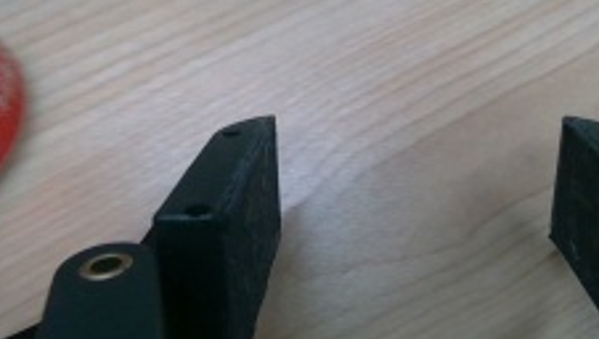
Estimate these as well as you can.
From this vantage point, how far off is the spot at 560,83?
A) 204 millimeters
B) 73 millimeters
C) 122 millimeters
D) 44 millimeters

C)

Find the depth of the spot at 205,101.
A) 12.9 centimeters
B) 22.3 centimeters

A)

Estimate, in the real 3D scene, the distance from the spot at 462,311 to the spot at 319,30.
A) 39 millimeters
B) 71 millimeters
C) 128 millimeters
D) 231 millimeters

B)

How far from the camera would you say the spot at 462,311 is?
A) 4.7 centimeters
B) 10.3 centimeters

B)

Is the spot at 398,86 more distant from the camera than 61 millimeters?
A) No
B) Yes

B)

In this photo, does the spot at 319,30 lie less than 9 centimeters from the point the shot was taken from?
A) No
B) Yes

A)

